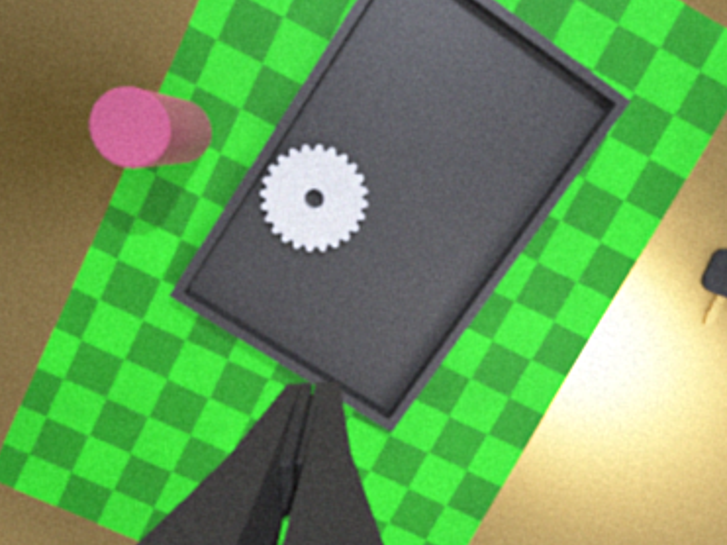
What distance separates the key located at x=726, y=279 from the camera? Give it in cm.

Approximately 29.9 centimetres

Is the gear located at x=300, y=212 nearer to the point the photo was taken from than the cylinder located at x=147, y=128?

No

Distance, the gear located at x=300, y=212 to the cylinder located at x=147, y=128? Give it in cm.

Approximately 8.8 centimetres

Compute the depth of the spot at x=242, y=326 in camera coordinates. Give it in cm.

Approximately 29.9 centimetres

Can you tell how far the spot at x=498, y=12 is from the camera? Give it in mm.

Approximately 256 millimetres

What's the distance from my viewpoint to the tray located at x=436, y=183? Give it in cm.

Approximately 28.7 centimetres

